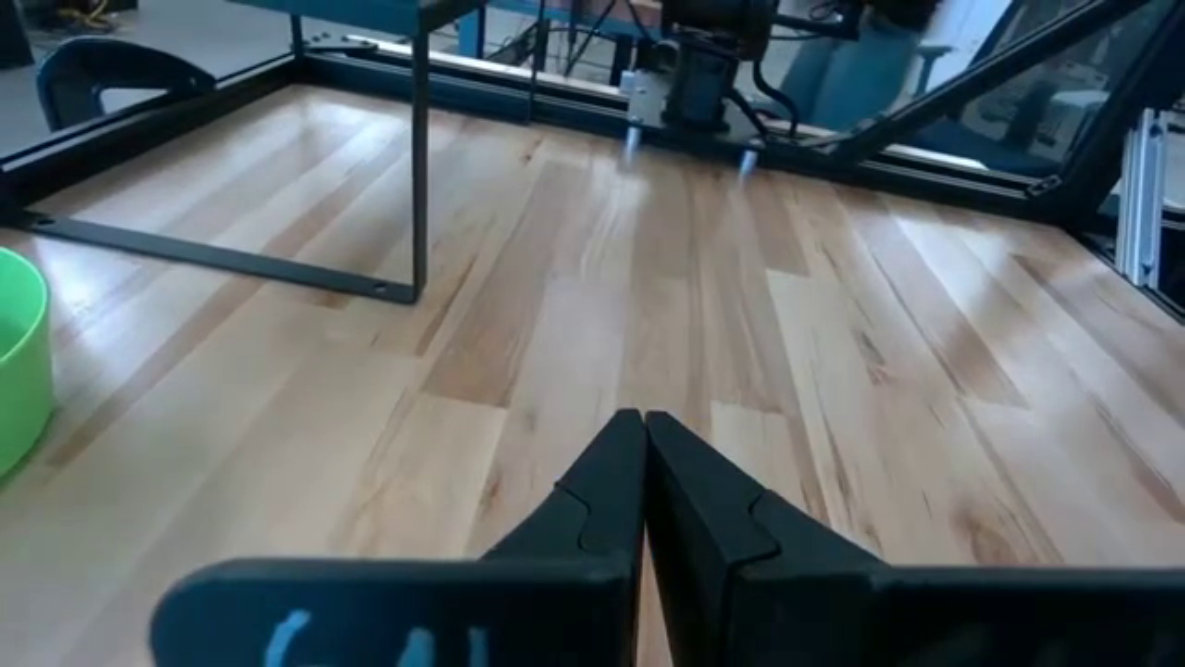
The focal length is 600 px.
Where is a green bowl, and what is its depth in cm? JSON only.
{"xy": [30, 341], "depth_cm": 18.0}
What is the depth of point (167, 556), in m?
0.17
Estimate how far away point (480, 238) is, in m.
0.36
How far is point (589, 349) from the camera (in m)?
0.29
